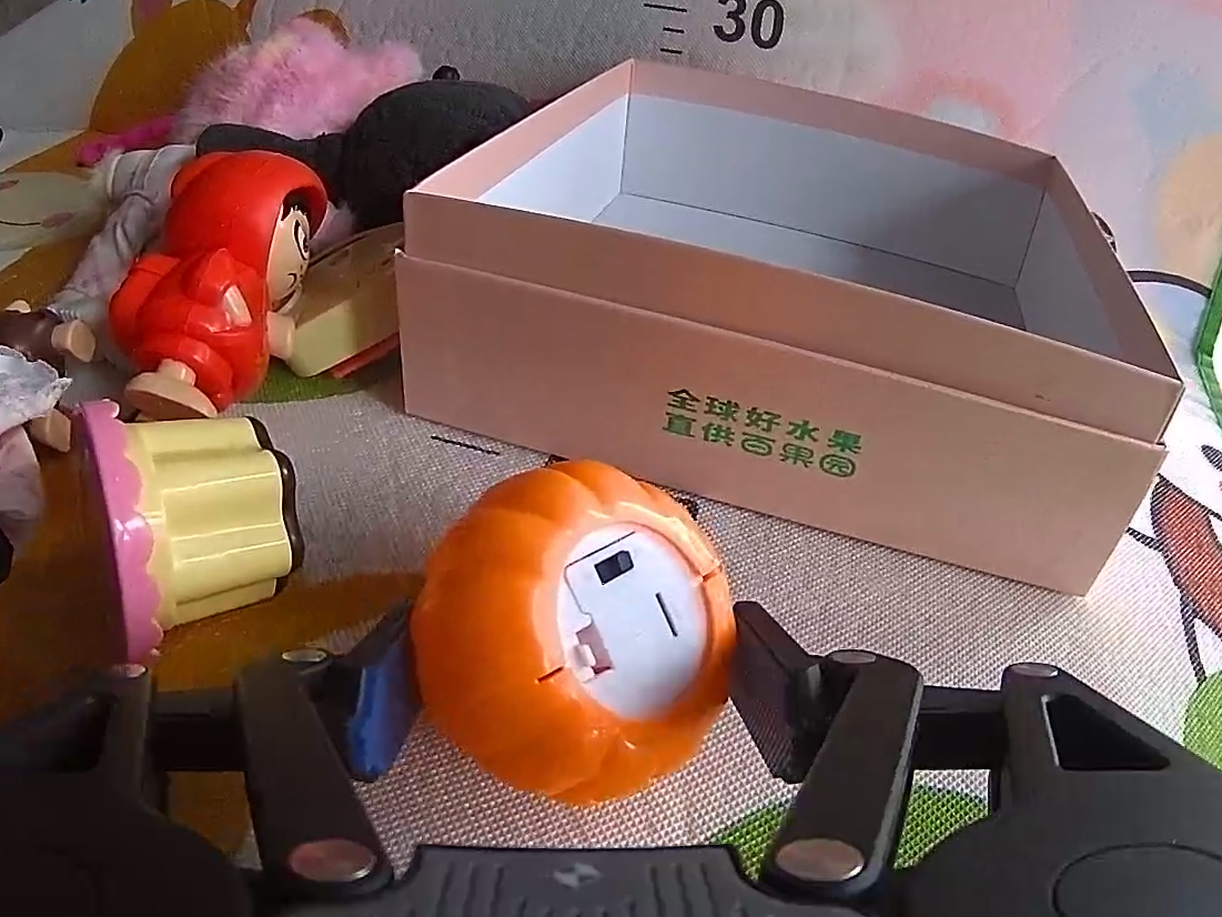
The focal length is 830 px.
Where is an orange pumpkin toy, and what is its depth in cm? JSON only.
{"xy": [574, 631], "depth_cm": 11.2}
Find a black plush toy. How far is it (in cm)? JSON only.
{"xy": [413, 130], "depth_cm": 25.7}
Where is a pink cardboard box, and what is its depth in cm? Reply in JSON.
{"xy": [796, 305], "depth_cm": 17.5}
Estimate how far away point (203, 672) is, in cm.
15.9
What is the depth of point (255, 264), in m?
0.212
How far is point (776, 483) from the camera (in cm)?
20.1
